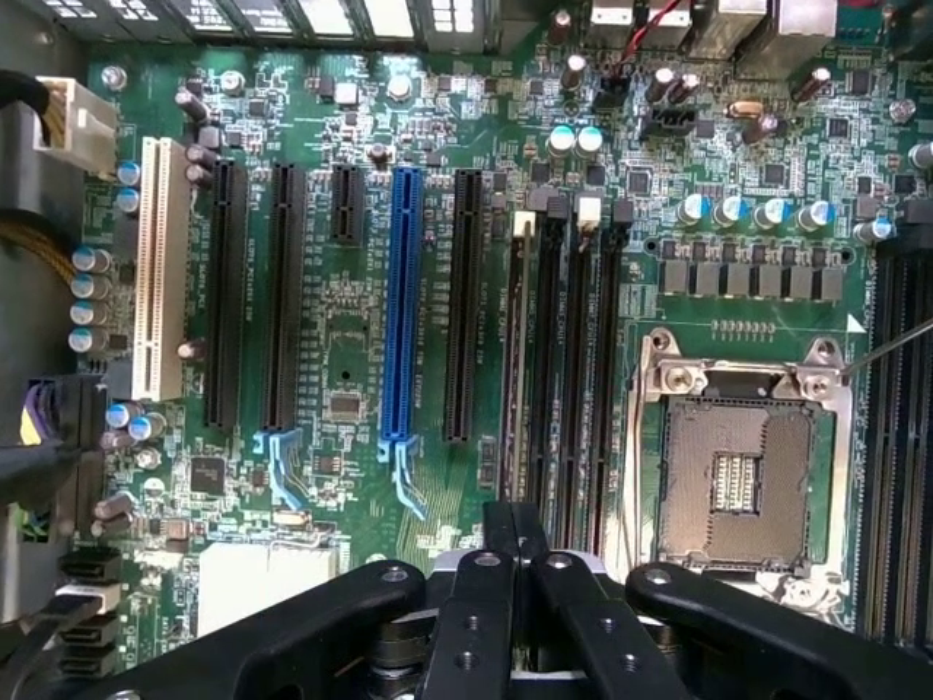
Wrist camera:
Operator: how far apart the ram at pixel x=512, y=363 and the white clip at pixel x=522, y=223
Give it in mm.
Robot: 47
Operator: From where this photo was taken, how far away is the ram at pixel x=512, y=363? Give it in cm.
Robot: 19.5
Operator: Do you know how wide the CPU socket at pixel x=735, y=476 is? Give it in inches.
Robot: 1.9
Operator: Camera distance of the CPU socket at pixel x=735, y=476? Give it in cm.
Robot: 19.4
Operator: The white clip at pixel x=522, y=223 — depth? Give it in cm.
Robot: 17.6
